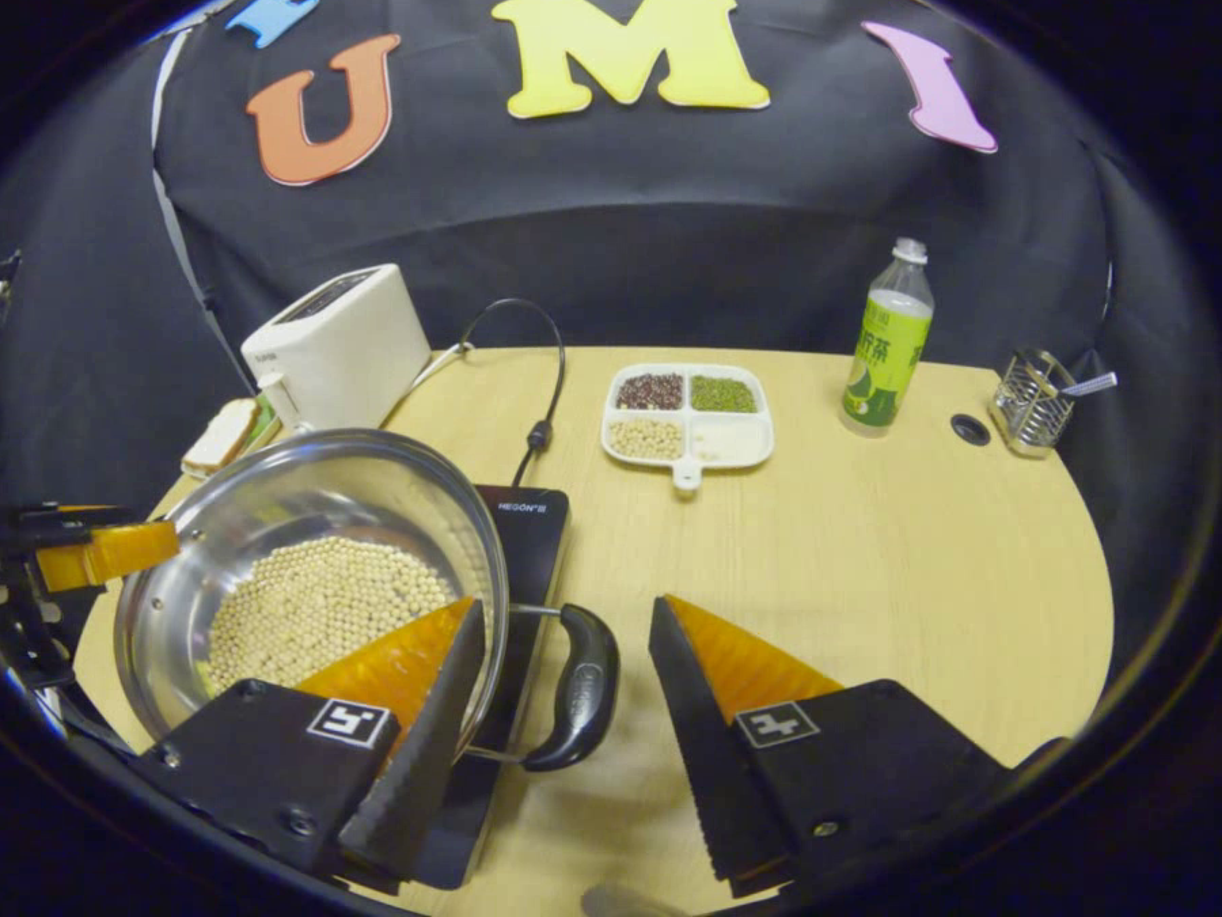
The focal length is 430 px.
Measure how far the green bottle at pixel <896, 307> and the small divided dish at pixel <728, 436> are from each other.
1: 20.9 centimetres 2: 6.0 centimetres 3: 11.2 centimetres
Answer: 1
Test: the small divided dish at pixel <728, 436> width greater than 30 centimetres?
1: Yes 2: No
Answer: 2
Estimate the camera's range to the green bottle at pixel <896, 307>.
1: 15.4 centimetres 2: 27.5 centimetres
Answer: 2
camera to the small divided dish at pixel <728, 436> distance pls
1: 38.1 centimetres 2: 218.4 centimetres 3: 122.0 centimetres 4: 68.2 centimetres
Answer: 1
